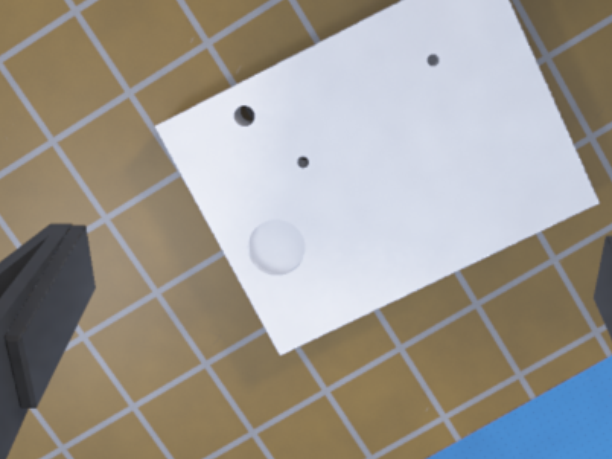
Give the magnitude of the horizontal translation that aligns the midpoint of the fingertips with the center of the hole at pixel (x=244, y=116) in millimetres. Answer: 50 millimetres.
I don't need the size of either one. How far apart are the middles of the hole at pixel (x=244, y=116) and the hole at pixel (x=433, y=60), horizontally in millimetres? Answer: 97 millimetres.
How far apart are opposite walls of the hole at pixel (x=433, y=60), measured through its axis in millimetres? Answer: 6 millimetres.
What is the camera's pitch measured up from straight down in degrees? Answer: 14°.
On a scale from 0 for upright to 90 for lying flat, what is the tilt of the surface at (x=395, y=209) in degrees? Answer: 90°.
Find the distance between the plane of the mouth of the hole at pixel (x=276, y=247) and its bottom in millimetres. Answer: 5 millimetres.
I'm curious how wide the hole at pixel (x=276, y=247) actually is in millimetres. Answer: 30 millimetres.
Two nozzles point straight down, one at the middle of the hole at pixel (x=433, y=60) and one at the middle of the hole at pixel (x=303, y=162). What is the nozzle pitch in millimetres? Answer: 82 millimetres.
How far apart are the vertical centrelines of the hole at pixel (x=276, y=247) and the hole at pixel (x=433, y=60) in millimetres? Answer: 123 millimetres.
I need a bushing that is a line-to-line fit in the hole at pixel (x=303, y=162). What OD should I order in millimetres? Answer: 6 millimetres.
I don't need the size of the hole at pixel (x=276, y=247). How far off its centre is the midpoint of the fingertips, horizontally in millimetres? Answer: 79 millimetres.
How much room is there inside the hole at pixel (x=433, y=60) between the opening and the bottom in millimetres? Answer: 12 millimetres.
